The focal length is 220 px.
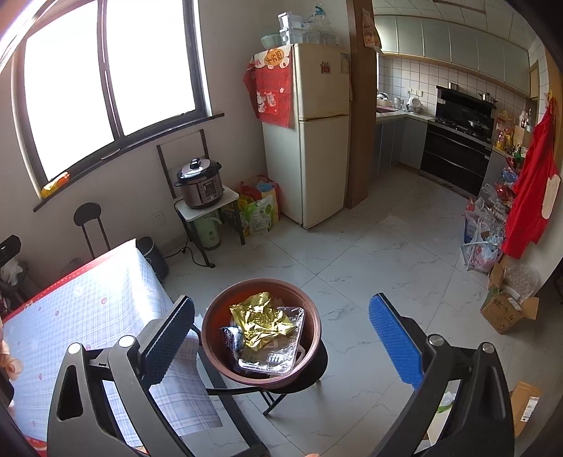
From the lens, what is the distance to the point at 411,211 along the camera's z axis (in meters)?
1.858

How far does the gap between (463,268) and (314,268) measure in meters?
1.246

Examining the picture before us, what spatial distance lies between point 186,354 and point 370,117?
190.0 centimetres

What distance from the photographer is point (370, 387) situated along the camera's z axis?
2.619 ft

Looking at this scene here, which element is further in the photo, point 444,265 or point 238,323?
point 444,265

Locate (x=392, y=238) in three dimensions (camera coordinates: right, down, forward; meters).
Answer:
(0.912, 0.040, 1.593)

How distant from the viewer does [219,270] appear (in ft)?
4.885

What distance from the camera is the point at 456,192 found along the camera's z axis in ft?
6.883

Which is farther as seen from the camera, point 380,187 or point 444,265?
point 380,187

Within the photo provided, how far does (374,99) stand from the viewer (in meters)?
1.411

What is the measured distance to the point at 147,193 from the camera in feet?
4.374

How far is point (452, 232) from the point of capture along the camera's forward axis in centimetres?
156.5

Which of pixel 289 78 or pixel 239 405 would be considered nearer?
pixel 239 405

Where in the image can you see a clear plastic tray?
(282, 362)

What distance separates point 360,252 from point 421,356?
155.6cm

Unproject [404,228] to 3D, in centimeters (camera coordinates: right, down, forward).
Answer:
(108.5, -4.9, 167.2)

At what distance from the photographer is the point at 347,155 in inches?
62.98

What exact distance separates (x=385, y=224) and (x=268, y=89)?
4.705ft

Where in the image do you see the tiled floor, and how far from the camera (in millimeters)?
(387, 253), 1476 millimeters
